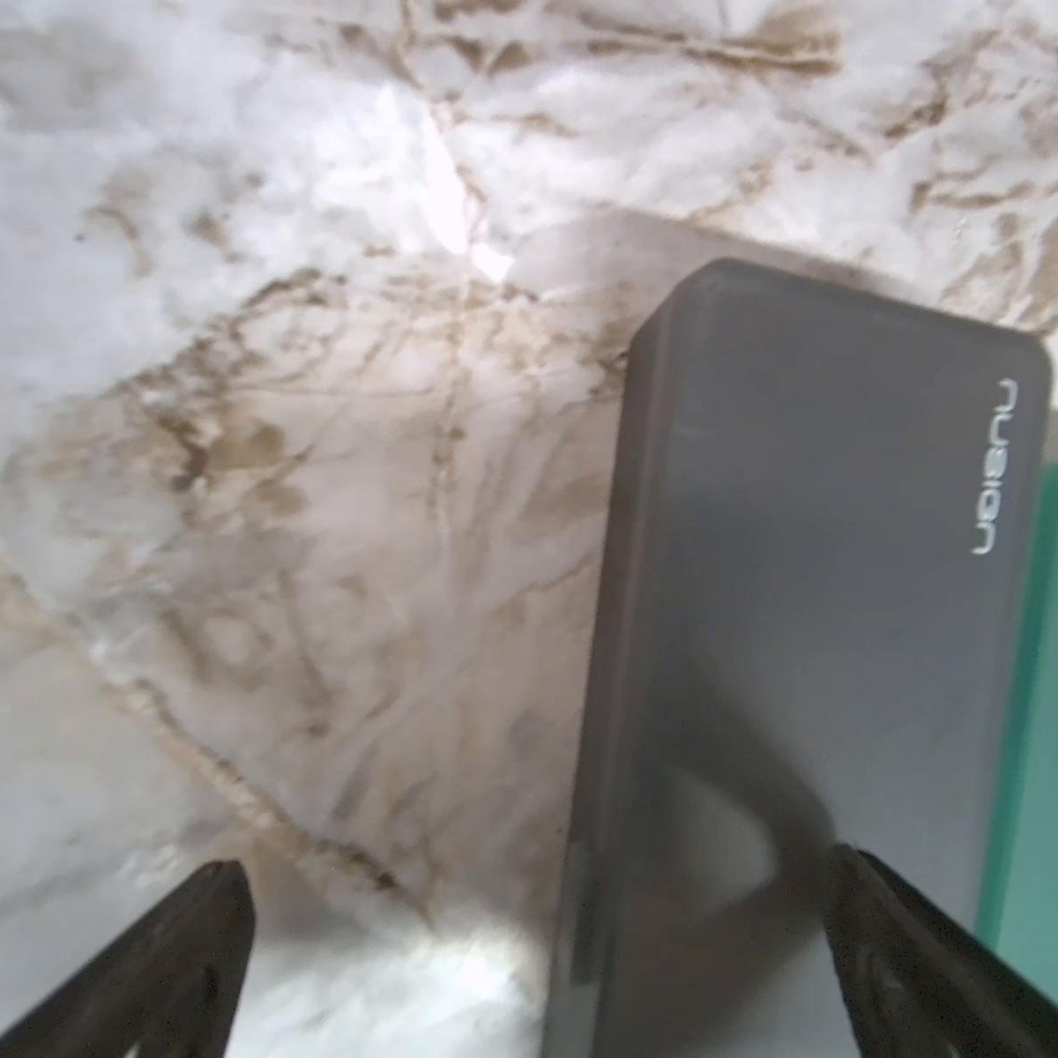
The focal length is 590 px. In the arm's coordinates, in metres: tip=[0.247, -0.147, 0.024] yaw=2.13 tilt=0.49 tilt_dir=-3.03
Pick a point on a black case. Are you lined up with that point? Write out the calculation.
Black case: at (819, 569)
Going straight down, the gripper lands at: (518, 834)
Error right in the picture ≈ 0.042 m
Error up in the picture ≈ 0.048 m
Picture right, in the arm's axes = (cos(yaw), sin(yaw)) = (cos(2.13), sin(2.13)) = (-0.531, 0.848)
Picture up, in the arm's axes = (-sin(yaw), cos(yaw)) = (-0.848, -0.531)
Move = error right × picture right + error up × picture up = 0.042 × (-0.531, 0.848) + 0.048 × (-0.848, -0.531) = (-0.063, 0.010) m
New position = tip + move = (0.247, -0.147) + (-0.063, 0.010) = (0.184, -0.137) m
Length of the move = √((-0.063)² + 0.010²) = 0.064 m
Lined up (within 0.02 m)? 0.064 ≥ 0.02, so no
